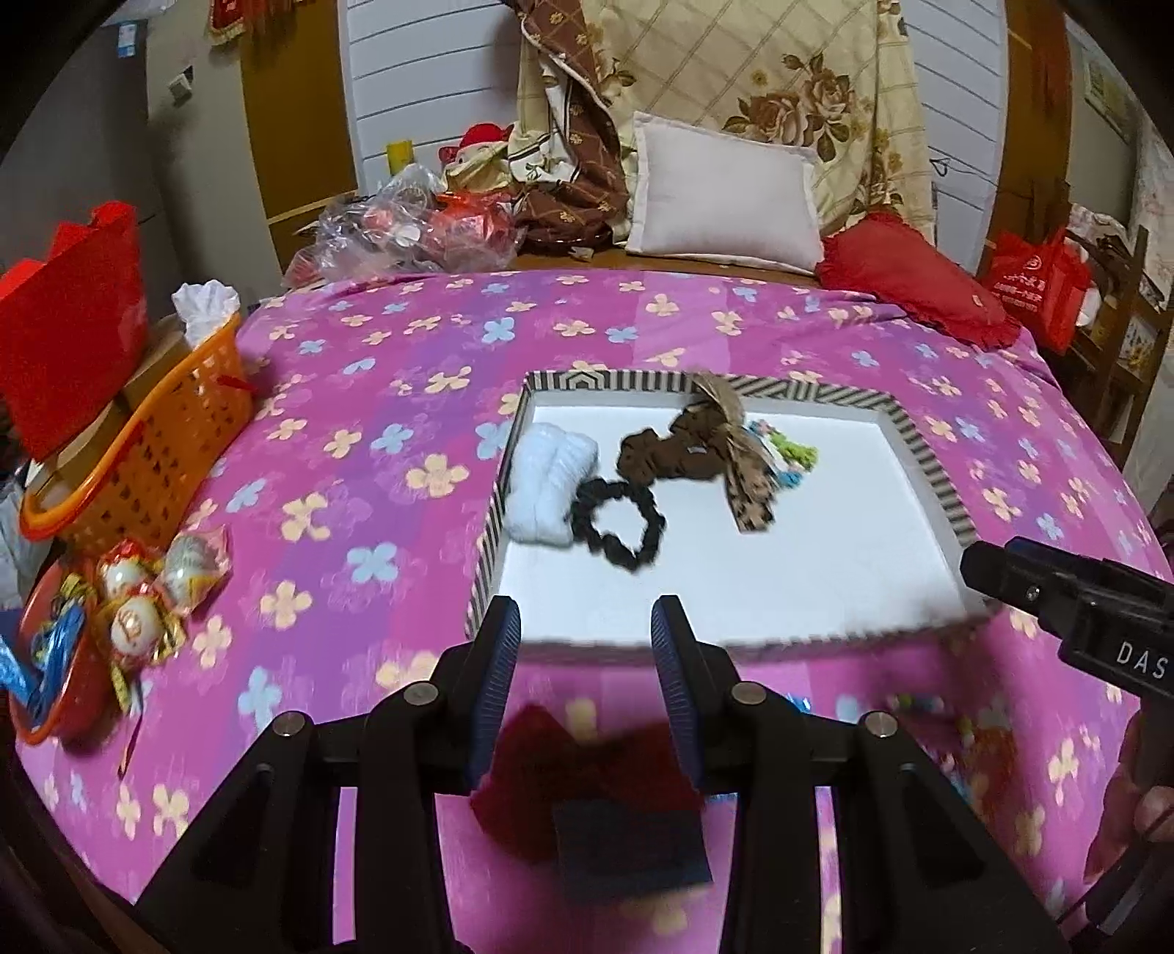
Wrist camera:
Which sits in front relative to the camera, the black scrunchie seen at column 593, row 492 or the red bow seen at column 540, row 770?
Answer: red bow
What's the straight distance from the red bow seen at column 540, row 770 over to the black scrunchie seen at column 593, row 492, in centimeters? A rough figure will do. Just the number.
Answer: 17
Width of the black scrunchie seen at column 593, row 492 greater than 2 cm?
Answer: yep
